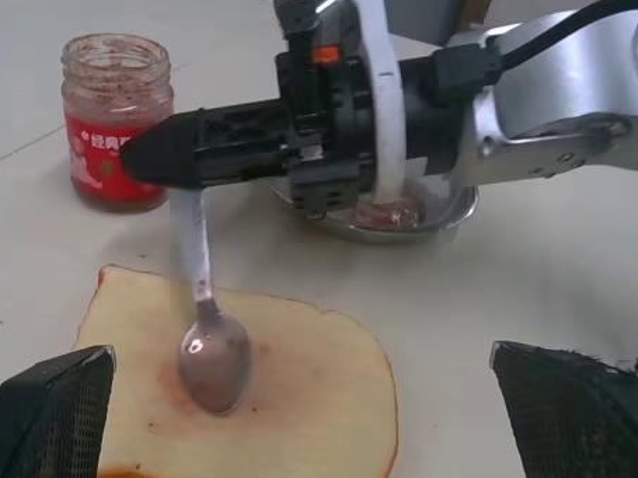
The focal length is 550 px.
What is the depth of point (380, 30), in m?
0.205
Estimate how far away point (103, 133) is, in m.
0.276
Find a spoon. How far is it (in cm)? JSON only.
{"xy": [206, 331], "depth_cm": 21.4}
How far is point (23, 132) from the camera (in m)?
0.353
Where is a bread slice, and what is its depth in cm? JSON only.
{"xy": [274, 401], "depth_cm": 21.3}
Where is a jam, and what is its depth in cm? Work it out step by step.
Location: (115, 121)
Edges: (115, 34), (121, 205)
Apparent size = √((121 − 115)² + (205 − 34)²) = 171 px
Physical size ≈ 8.8 cm
Distance from the camera = focal length × physical size / apparent size = 550 × 8.8 / 171 = 28.3 cm
